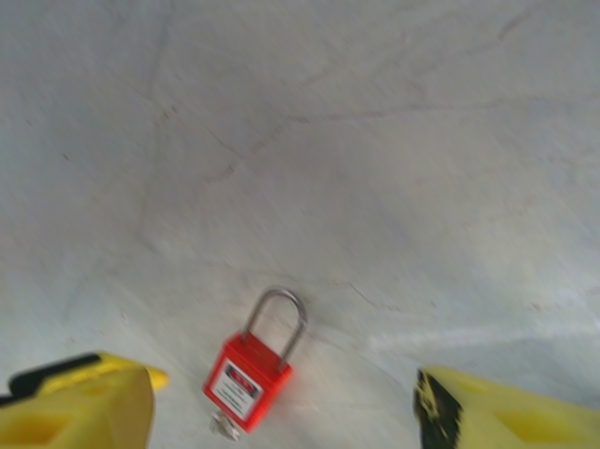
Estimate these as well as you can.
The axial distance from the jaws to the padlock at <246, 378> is 9.6 cm.
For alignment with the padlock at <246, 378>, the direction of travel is left.
